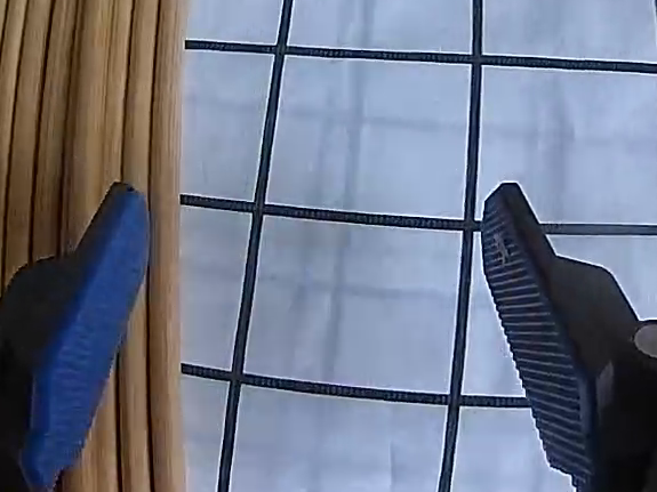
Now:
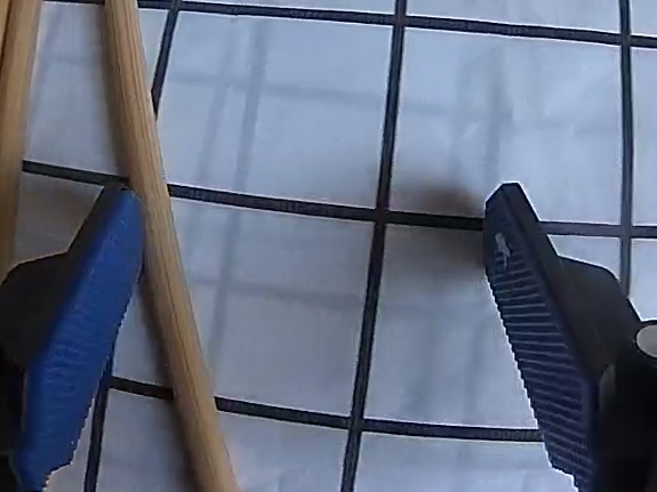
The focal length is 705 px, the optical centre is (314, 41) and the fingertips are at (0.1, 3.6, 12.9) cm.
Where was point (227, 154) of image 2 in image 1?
[336, 177]
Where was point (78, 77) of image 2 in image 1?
[199, 116]
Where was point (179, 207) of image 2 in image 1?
[296, 225]
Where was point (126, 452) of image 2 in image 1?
[255, 437]
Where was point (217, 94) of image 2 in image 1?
[325, 127]
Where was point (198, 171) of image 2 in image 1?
[312, 194]
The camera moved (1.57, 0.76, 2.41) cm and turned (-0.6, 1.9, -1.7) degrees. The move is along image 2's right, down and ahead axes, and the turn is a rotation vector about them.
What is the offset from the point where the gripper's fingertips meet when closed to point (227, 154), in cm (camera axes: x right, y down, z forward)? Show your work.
In image 1: (336, 177)
Lens distortion: small
Corrected for the turn = (336, 177) rotated by (0.6, -1.9, 1.7) degrees = (309, 170)
Shift in x = 309 - 227 = 82 px
Pixels from centre = 309 - 314 = -5 px
Depth = (focal length * move right - pixels from centre * move ahead) / shift = (705 * 1.57 - (-5) * 2.41) / 82 = (1106.85 - (-12.05)) / 82 = 1118.9 / 82 = 13.6 cm
Right of the camera = (x - centre x) * depth / focal length = (227 - 314) * 13.6 / 705 = -1.7 cm
Down from the camera = (y - centre y) * depth / focal length = (154 - 41) * 13.6 / 705 = 2.2 cm
From the fingertips = (right, down, depth) - fingertips = (-1.7, 2.2, 13.6) - (0.1, 3.6, 12.9) = (-1.8, -1.4, 0.7) cm
Between the fingers? maybe
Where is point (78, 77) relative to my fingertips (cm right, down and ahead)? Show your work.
In image 1: (199, 116)
Lens distortion: too large to triangulate
Depth ≈ 14.3 cm
Right of the camera ≈ -5.0 cm
Down from the camera ≈ 0.8 cm
From the fingertips = (right, down, depth) - fingertips = (-5.0, 0.8, 14.3) - (0.1, 3.6, 12.9) = (-5.1, -2.8, 1.4) cm
Between the fingers? no
